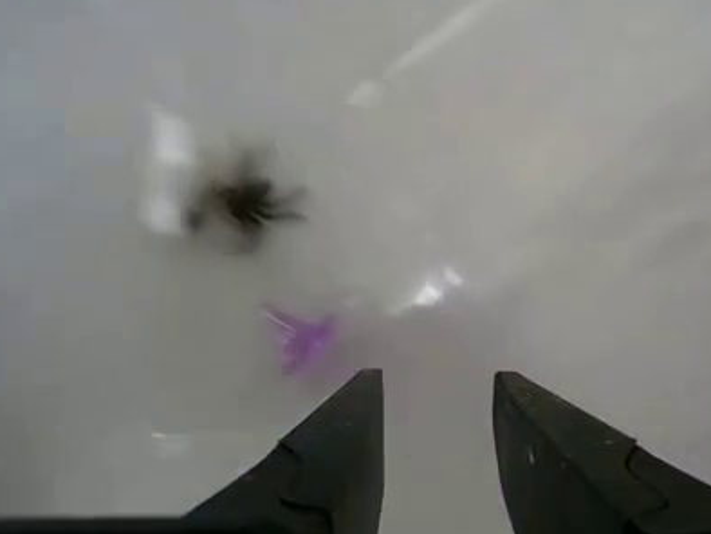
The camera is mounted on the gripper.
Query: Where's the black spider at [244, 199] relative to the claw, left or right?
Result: left
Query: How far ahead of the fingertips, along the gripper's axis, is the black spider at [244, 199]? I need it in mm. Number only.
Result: 84
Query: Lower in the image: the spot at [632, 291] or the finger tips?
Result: the finger tips
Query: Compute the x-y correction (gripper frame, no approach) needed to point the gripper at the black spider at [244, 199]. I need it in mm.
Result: 55 to the left / 21 up
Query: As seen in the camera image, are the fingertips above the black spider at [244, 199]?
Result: no
